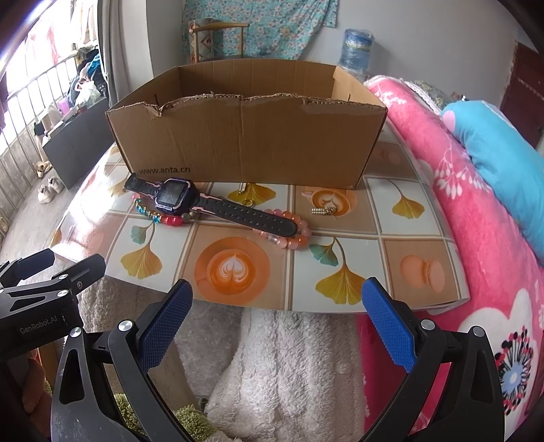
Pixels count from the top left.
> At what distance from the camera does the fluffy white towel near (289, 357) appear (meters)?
0.195 m
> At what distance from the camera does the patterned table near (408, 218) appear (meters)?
0.232 m
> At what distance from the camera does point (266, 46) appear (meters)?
1.350 m
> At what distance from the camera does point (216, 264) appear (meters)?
0.186 m
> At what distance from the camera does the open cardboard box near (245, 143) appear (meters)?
0.208 m
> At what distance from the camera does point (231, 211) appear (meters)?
0.207 m
